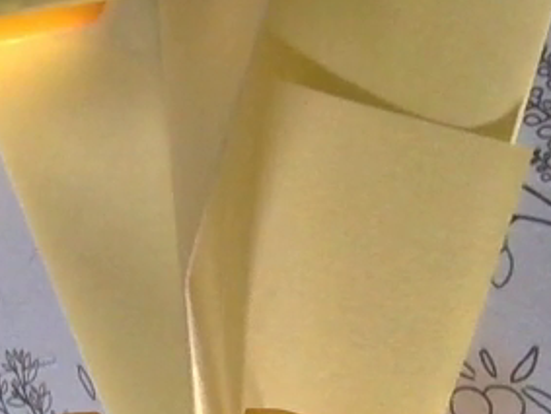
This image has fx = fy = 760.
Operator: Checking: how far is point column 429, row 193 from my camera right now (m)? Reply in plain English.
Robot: In this image, the depth of point column 429, row 193 is roughly 0.10 m.
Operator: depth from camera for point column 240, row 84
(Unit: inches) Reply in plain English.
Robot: The depth of point column 240, row 84 is 4 in.
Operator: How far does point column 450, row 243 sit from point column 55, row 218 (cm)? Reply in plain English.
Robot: The estimated distance from point column 450, row 243 to point column 55, row 218 is 6 cm.
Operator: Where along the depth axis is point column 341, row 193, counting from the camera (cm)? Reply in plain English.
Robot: From the lens, point column 341, row 193 is about 10 cm away.
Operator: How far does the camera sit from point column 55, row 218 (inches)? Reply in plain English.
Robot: Measured from the camera, point column 55, row 218 is 5 in away.
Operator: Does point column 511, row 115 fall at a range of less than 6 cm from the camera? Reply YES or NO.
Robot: NO.
